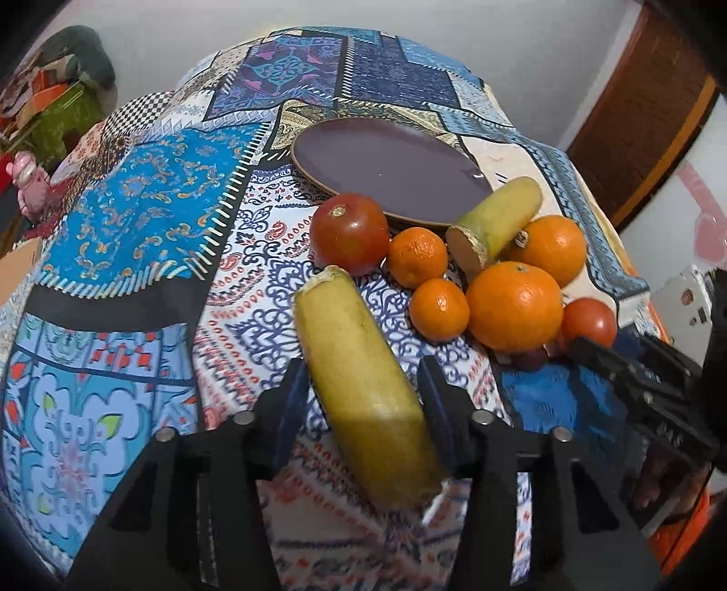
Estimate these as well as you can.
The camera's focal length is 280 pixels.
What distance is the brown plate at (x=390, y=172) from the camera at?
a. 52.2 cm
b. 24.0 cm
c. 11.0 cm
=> b.
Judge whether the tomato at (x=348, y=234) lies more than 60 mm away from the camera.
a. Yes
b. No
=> a.
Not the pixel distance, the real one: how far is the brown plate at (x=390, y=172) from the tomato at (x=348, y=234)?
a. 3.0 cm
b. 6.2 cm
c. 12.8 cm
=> c.
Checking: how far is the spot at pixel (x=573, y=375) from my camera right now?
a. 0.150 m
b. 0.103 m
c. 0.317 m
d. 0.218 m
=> a.
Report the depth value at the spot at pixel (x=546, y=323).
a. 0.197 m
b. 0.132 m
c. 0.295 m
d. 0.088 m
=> b.
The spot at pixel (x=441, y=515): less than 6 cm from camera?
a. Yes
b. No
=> b.
